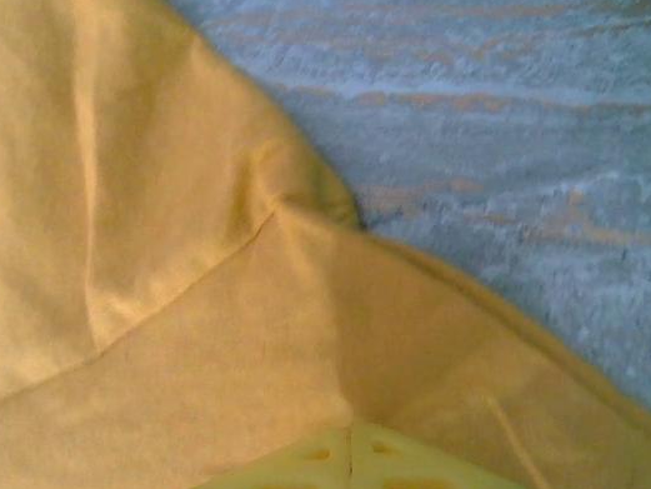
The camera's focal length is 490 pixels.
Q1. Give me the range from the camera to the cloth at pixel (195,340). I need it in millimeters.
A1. 111 mm.

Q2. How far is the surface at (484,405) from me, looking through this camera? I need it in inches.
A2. 4 in.

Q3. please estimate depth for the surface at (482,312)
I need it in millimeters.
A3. 91 mm.

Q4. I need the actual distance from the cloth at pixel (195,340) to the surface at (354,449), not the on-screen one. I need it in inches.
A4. 2 in.

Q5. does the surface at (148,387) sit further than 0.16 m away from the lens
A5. No.

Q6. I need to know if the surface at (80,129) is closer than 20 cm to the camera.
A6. Yes.

